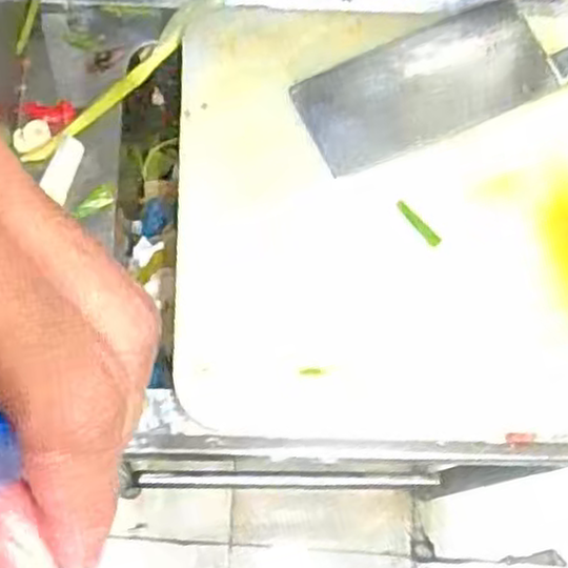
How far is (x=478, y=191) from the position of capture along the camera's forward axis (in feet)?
2.05

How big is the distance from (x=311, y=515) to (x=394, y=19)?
88.5 cm

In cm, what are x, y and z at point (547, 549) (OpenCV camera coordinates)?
(43.5, 44.0, 129.8)

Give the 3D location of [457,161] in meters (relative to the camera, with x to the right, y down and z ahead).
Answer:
(0.134, -0.095, 0.624)

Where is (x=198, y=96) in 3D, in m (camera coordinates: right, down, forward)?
(-0.067, -0.144, 0.612)

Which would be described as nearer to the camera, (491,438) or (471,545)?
(491,438)

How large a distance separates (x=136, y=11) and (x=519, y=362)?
414mm

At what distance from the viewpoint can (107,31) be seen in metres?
0.65

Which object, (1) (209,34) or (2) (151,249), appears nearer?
(1) (209,34)

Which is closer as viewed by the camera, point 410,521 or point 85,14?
point 85,14

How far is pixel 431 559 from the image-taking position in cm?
128.4

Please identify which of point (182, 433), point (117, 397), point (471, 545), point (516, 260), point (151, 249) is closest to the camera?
point (117, 397)

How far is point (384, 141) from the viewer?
2.037 feet

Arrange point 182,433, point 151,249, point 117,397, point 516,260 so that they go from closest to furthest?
point 117,397, point 182,433, point 516,260, point 151,249

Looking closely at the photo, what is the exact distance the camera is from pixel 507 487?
1.32 metres

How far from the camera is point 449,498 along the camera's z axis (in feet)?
4.30

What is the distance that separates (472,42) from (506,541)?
3.012 feet

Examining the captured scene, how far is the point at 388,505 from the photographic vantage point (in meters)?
1.31

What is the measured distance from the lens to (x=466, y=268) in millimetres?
611

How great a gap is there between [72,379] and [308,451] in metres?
0.44

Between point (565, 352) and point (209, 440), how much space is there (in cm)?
27.7

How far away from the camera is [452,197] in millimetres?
619

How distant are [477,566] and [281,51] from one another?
0.96m
